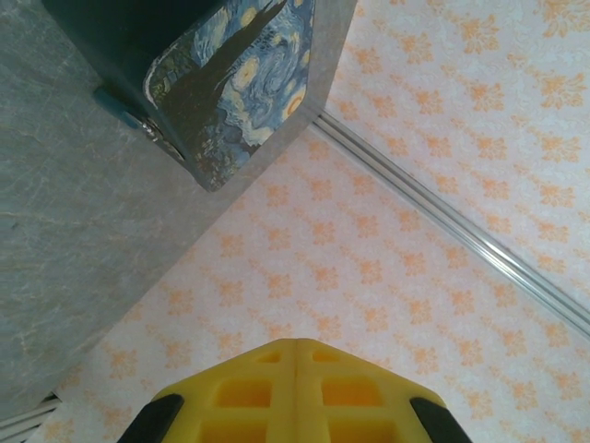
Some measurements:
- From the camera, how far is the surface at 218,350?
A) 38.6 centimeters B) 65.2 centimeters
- B
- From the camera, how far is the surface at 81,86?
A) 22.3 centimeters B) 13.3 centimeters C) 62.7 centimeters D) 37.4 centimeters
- A
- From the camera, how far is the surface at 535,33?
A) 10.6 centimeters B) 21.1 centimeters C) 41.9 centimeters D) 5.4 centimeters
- C
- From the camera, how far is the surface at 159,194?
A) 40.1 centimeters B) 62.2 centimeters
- A
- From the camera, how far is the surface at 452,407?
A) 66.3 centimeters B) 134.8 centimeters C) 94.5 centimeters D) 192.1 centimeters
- A
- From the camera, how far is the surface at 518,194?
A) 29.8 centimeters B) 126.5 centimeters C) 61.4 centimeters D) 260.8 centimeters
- C
